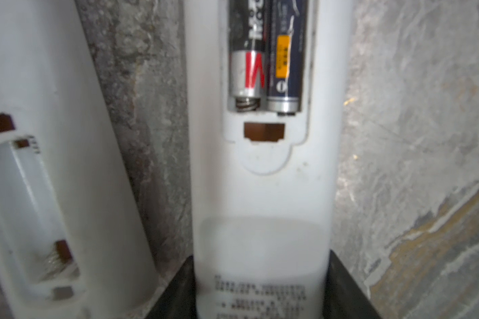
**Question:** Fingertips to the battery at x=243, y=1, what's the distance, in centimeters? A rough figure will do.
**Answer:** ~9 cm

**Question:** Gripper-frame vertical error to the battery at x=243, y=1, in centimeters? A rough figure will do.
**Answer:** 9 cm up

